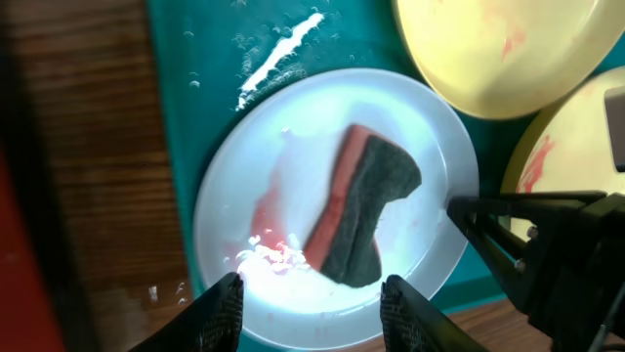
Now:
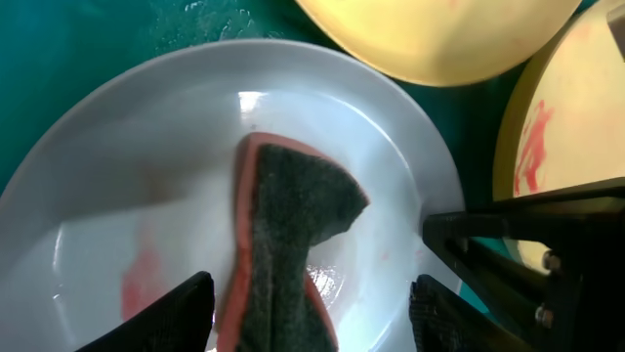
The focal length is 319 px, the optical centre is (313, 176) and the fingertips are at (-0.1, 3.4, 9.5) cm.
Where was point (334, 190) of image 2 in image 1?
[408, 171]
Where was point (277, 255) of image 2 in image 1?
[364, 204]
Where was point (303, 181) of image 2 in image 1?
[390, 162]
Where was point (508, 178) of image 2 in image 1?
[512, 185]
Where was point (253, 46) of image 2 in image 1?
[374, 75]
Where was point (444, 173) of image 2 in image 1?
[469, 172]
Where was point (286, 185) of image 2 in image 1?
[378, 162]
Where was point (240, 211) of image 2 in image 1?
[341, 173]
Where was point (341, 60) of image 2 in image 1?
[424, 90]
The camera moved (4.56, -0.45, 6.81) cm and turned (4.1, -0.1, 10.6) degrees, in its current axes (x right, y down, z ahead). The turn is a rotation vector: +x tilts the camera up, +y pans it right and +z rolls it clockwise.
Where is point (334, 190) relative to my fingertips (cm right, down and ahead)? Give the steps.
Match in image 1: (408, 171)
Lens distortion: small
With the camera's turn undone = (408, 171) rotated by (-4.1, 0.1, -10.6) degrees = (408, 176)
Disparity in x = 408 - 334 = 74 px
Pixels from centre = 408 - 313 = 95 px
Depth = (focal length * move right - pixels from centre * move ahead) / disparity = (319 * 4.56 - 95 * 6.81) / 74 = (1454.64 - 646.95) / 74 = 807.69 / 74 = 10.9 cm
Right of the camera = (x - centre x) * depth / focal length = (334 - 313) * 10.9 / 319 = 0.7 cm
Down from the camera = (y - centre y) * depth / focal length = (190 - 176) * 10.9 / 319 = 0.5 cm
From the fingertips = (right, down, depth) - fingertips = (0.7, 0.5, 10.9) - (-0.1, 3.4, 9.5) = (0.8, -2.9, 1.4) cm
Would the fingertips close on that exact spot? no
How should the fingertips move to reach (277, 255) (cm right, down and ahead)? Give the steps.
Match in image 1: (364, 204)
Lens distortion: small
With the camera's turn undone = (364, 204) rotated by (-4.1, 0.1, -10.6) degrees = (371, 217)
Disparity in x = 371 - 277 = 94 px
Pixels from centre = 371 - 313 = 58 px
Depth = (focal length * move right - pixels from centre * move ahead) / disparity = (319 * 4.56 - 58 * 6.81) / 94 = (1454.64 - 394.98) / 94 = 1059.66 / 94 = 11.3 cm
Right of the camera = (x - centre x) * depth / focal length = (277 - 313) * 11.3 / 319 = -1.3 cm
Down from the camera = (y - centre y) * depth / focal length = (255 - 176) * 11.3 / 319 = 2.8 cm
From the fingertips = (right, down, depth) - fingertips = (-1.3, 2.8, 11.3) - (-0.1, 3.4, 9.5) = (-1.2, -0.6, 1.8) cm
Would the fingertips close on that exact spot? no
